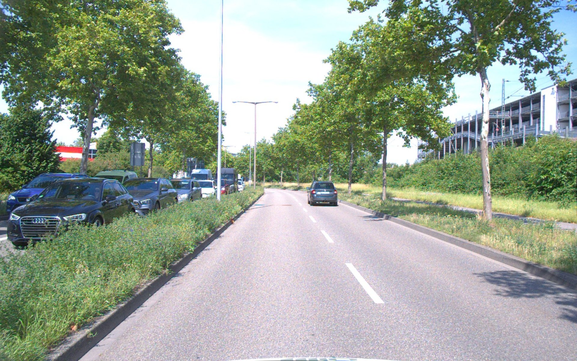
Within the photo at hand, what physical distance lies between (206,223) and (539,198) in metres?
25.8

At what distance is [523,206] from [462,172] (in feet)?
72.1

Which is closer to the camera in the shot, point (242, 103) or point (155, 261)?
point (155, 261)

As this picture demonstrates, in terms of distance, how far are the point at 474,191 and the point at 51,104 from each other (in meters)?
32.4

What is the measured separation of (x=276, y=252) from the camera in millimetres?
10603

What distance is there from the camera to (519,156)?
40817 mm

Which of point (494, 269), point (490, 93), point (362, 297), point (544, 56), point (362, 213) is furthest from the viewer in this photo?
point (362, 213)

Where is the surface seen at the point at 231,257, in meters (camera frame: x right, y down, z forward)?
(-1.28, 1.57, 9.99)

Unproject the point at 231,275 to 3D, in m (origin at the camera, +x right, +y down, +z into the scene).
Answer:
(-1.03, 1.55, 8.05)

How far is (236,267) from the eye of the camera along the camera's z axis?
29.0 ft

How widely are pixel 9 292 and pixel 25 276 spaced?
0.98 meters

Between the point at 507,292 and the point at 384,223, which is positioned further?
the point at 384,223

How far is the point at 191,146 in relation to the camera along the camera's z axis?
55793mm

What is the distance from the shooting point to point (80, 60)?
74.3 feet

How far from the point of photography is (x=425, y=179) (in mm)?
59594

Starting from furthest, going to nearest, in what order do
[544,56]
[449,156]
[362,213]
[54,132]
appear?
[449,156], [54,132], [362,213], [544,56]

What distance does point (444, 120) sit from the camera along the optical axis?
29283mm

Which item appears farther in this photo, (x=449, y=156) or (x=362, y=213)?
(x=449, y=156)

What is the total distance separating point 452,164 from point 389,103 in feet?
94.9

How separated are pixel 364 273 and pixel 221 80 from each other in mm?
15091

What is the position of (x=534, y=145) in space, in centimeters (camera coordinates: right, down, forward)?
(1950, -247, 3917)

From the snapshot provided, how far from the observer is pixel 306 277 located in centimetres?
794

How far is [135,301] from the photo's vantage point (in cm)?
582
